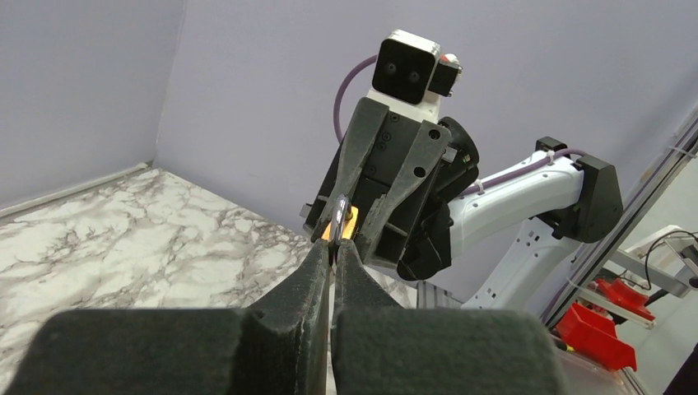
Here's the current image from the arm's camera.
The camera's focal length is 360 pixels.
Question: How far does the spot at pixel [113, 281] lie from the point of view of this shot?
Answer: roughly 53.6 centimeters

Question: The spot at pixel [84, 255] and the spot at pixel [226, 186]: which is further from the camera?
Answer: the spot at pixel [226, 186]

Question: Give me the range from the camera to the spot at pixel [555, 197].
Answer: roughly 41.0 centimeters

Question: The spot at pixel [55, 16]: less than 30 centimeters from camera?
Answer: no

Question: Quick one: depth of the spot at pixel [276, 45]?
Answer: roughly 76.8 centimeters

